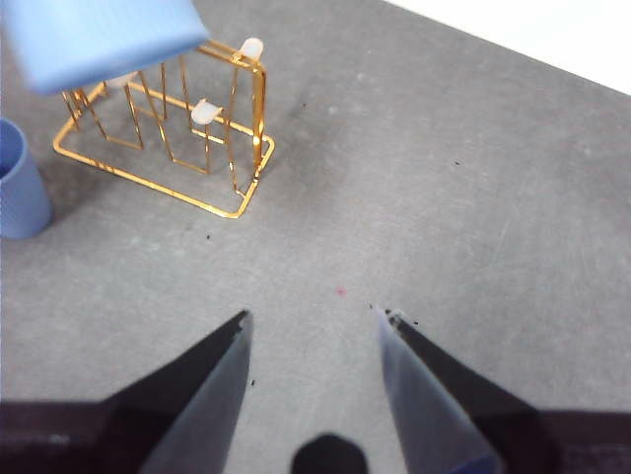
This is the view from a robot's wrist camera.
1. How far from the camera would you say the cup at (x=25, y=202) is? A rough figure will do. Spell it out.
Forty-one centimetres
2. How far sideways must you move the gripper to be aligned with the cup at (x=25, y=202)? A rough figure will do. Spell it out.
Left by twenty-seven centimetres
